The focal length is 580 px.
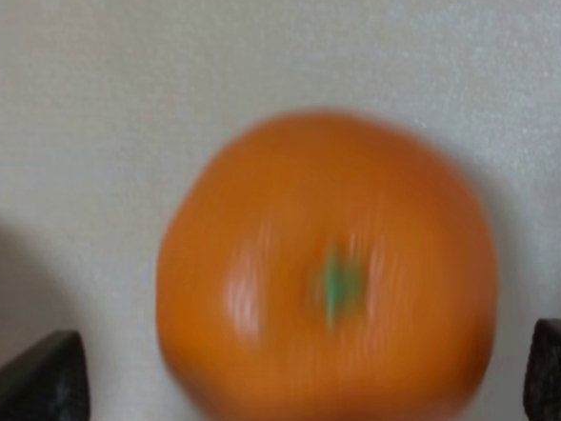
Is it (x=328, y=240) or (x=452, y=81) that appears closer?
(x=328, y=240)

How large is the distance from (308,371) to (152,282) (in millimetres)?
65

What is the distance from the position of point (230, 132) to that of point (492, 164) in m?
0.07

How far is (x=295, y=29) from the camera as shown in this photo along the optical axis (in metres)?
0.16

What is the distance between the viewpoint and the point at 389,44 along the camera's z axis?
161 millimetres

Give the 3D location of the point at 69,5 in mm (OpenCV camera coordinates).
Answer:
(-55, -53, 154)

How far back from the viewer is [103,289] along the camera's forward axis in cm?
15.3

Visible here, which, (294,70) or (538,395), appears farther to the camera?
(294,70)

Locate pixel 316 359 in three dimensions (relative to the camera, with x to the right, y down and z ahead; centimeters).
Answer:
(0.6, 2.7, 10.3)

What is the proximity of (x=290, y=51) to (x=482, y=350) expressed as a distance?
0.299 ft

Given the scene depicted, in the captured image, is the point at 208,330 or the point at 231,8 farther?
the point at 231,8

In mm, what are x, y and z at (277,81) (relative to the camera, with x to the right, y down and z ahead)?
(-1, -35, 158)

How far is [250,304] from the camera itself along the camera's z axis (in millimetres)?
103

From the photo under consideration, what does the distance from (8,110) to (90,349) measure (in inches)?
2.56

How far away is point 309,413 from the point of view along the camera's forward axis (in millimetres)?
105

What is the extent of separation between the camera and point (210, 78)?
15.6 cm

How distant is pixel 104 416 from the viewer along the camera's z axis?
0.15 metres

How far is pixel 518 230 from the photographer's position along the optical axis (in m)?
0.16

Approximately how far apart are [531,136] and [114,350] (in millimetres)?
128

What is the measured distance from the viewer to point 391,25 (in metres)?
0.16

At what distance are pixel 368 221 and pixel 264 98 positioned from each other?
2.53 inches
